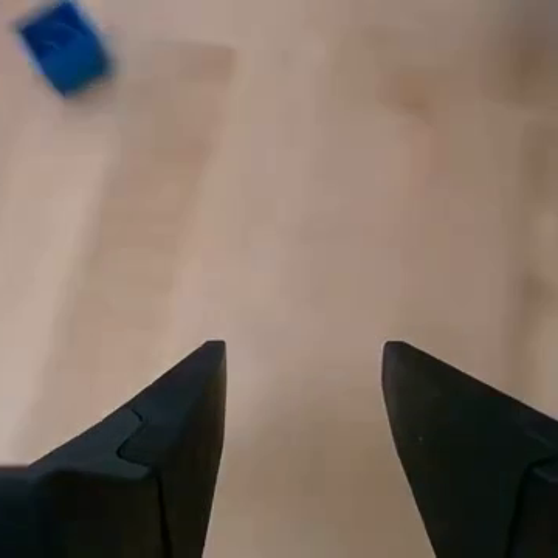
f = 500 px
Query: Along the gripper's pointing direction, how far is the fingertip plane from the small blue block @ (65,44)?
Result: The small blue block @ (65,44) is 162 mm ahead.
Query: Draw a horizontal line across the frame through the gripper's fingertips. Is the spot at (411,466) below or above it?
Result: In the frame, the spot at (411,466) is below the gripper's fingertips.
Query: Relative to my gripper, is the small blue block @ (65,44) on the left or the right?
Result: Left, judging by the image.
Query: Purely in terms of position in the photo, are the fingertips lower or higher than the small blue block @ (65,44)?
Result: The fingertips are lower in the photo.
